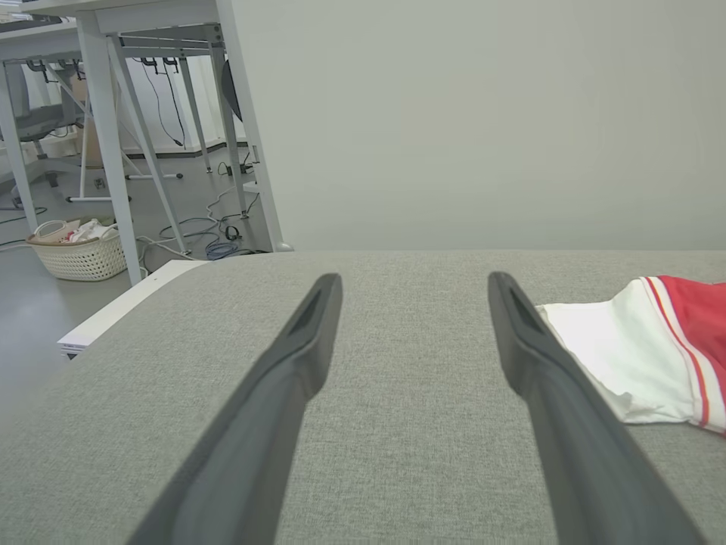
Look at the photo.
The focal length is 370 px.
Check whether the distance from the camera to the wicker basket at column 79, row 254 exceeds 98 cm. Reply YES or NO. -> YES.
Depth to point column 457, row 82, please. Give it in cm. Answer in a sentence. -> The depth of point column 457, row 82 is 57.0 cm.
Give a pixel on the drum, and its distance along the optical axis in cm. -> I can't tell, because I don't see any drum.
